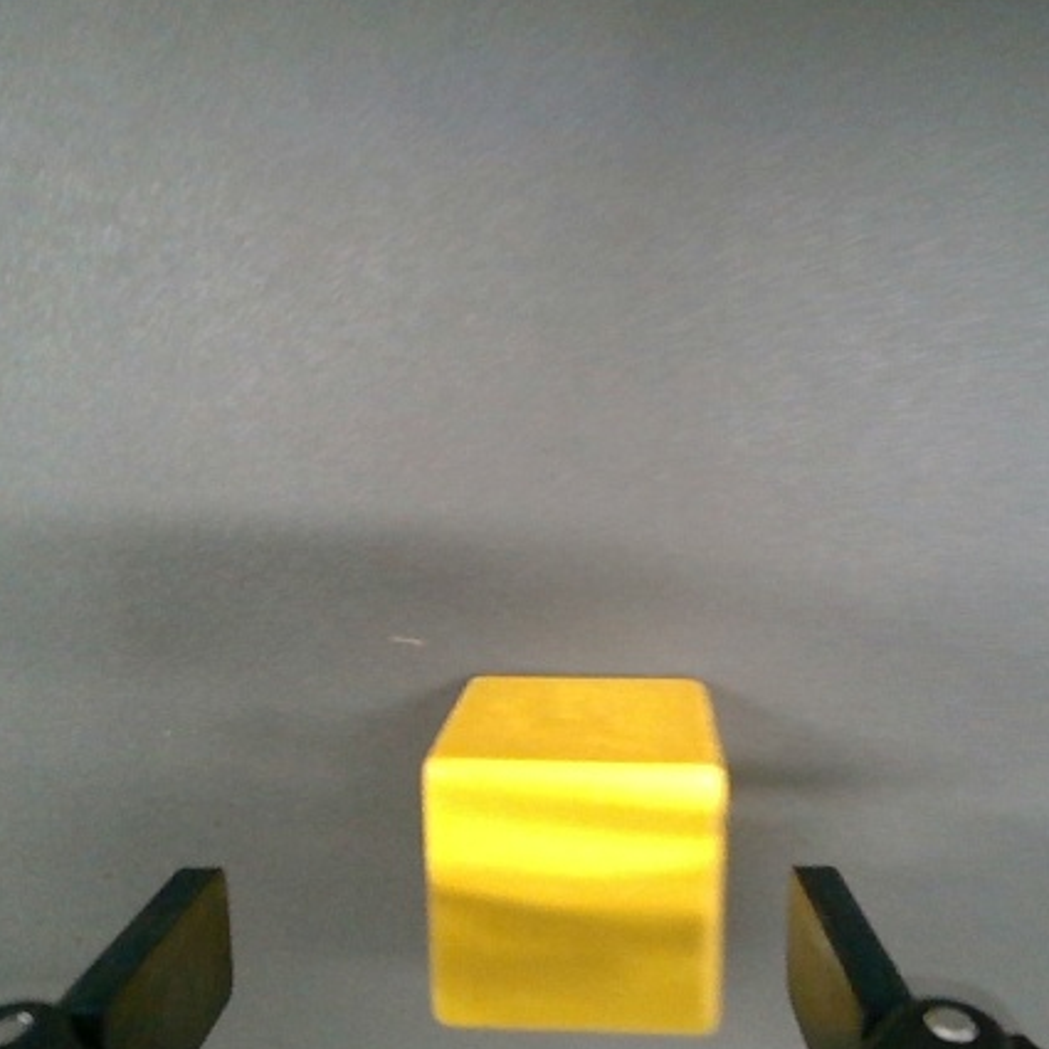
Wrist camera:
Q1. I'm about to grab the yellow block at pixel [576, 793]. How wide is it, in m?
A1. 0.049 meters

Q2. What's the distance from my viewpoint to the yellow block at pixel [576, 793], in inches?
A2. 6.0 inches

